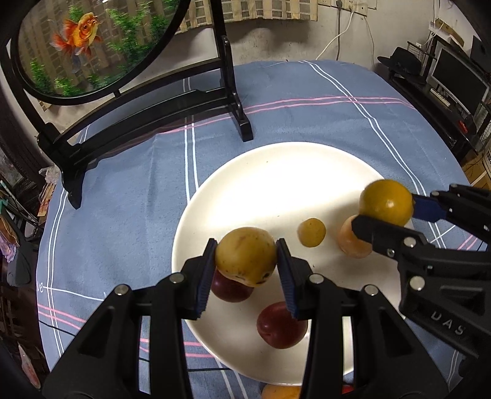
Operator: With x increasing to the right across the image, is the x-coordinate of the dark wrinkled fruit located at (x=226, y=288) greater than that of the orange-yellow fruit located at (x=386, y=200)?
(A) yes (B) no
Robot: B
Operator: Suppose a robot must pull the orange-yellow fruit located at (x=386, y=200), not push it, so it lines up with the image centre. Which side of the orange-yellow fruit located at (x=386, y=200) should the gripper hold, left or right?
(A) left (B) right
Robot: A
